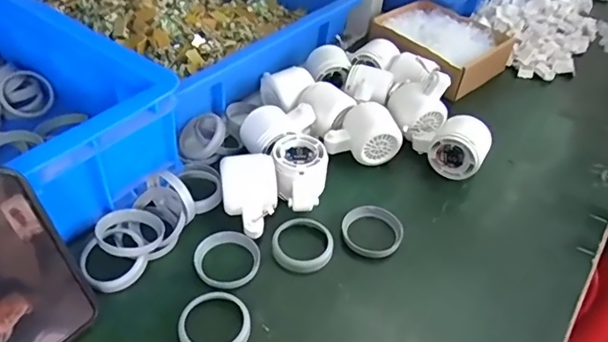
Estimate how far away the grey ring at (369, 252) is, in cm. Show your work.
Edges: (341, 231), (404, 231)
Real size: about 6.2 cm
Apparent size = 404 - 341 = 63 px
Focal length: about 500 px
Distance from the camera = focal length * real size / apparent size = 500 * 6.2 / 63 = 49.2 cm
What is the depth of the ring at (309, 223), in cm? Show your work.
Edges: (271, 245), (334, 245)
Real size: about 6.0 cm
Apparent size = 334 - 271 = 63 px
Distance from the camera = focal length * real size / apparent size = 500 * 6.0 / 63 = 47.6 cm
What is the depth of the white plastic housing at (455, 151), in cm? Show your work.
Edges: (475, 117), (443, 176)
Real size: about 7.5 cm
Apparent size = sqrt((475 - 443)^2 + (176 - 117)^2) = 67 px
Distance from the camera = focal length * real size / apparent size = 500 * 7.5 / 67 = 56.0 cm
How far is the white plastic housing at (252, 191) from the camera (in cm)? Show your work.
Edges: (246, 154), (254, 239)
Real size: about 8.3 cm
Apparent size = sqrt((254 - 246)^2 + (239 - 154)^2) = 85 px
Distance from the camera = focal length * real size / apparent size = 500 * 8.3 / 85 = 48.8 cm
